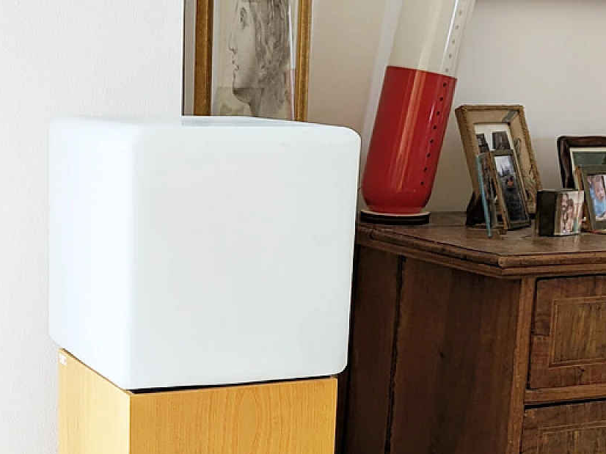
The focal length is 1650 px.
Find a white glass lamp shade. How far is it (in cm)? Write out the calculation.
Pixel: (202, 247)
Edges: (50, 241), (351, 253)
Apparent span = √((351 - 50)² + (253 - 241)²) = 301 px
Physical span ≈ 28.1 cm
Depth = focal length · physical span / apparent span = 1650 · 28.1 / 301 = 154.0 cm
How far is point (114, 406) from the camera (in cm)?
155.6
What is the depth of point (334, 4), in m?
2.02
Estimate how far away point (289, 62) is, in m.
1.92
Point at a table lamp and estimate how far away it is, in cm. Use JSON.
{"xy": [199, 361], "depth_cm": 154.2}
